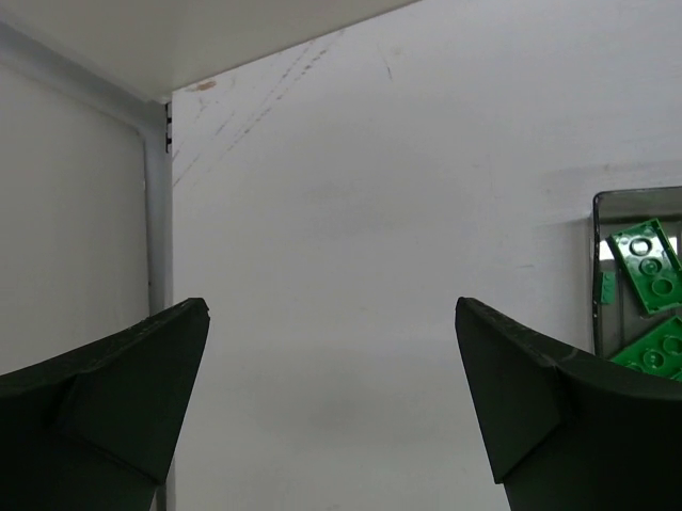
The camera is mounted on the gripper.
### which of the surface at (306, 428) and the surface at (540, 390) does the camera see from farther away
surface at (306, 428)

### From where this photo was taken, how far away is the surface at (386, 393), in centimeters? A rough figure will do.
38

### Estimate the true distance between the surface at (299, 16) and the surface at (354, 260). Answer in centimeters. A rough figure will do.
26

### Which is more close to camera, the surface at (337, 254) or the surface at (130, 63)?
surface at (337, 254)

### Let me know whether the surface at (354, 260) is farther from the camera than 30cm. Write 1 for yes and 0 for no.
1

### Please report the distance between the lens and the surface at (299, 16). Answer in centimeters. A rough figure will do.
43

